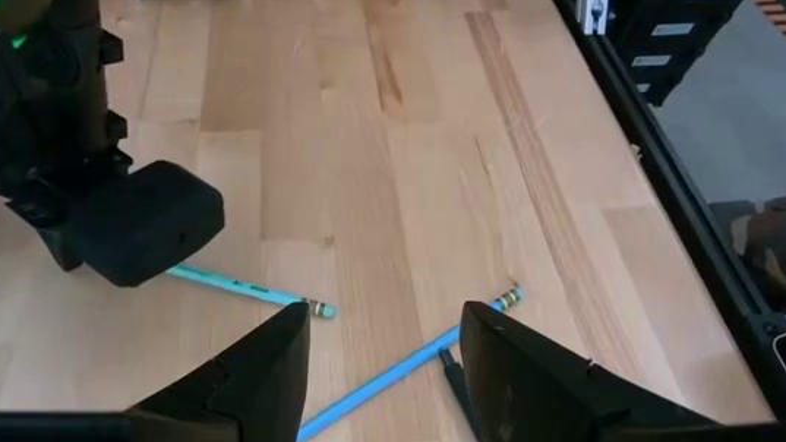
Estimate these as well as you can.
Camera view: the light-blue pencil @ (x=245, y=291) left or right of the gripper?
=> left
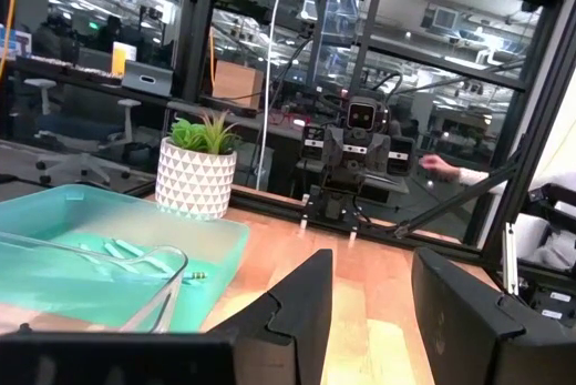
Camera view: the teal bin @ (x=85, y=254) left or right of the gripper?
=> left
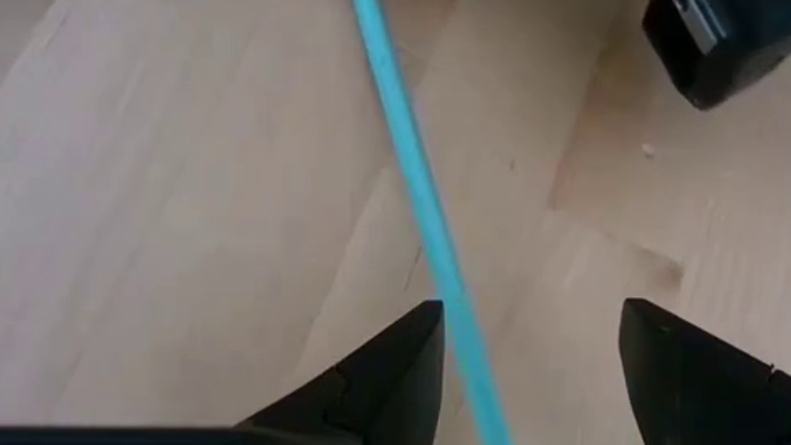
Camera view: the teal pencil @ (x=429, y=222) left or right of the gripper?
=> left
